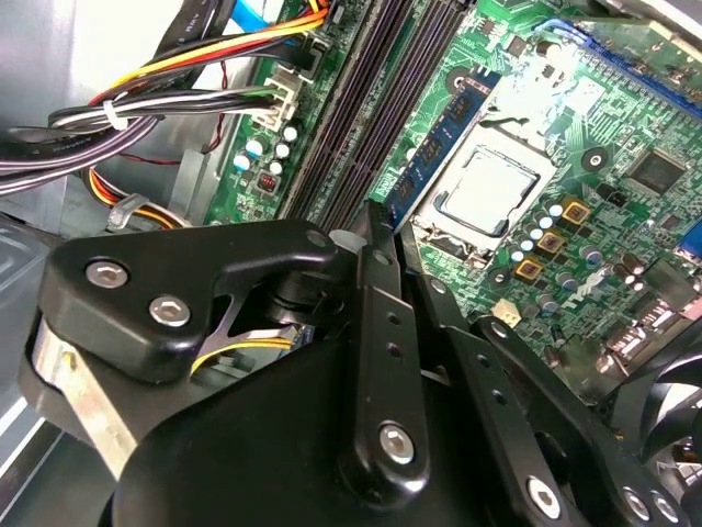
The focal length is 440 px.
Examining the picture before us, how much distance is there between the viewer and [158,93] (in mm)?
146

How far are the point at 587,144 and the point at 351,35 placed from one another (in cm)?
11.7

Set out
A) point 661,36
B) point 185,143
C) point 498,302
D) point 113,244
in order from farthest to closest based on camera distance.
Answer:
point 498,302 > point 185,143 > point 661,36 > point 113,244

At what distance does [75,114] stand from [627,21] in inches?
6.82

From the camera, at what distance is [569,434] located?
9.7cm

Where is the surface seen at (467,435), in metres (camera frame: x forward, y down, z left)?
(0.081, 0.033, -0.022)

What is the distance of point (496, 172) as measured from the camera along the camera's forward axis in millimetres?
202

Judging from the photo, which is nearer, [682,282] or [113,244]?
[113,244]

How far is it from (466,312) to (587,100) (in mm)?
123

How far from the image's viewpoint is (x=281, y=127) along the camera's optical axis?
19.5 cm

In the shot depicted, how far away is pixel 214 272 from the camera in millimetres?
87

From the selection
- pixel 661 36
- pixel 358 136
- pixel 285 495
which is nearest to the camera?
pixel 285 495

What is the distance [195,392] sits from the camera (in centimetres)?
7.5

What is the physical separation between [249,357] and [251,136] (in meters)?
0.156

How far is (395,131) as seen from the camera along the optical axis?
19.5 centimetres

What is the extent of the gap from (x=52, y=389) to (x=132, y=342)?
2.5 centimetres

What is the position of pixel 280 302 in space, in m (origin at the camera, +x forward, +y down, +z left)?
(0.114, 0.011, 0.018)

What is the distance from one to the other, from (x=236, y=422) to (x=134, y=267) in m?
0.034

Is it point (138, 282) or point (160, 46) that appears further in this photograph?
point (160, 46)

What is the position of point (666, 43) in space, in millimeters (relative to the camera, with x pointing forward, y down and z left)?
(117, -59, -86)

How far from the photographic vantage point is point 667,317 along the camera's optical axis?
23.6cm

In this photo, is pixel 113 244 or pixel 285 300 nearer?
pixel 113 244

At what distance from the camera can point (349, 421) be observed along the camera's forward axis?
0.228 feet
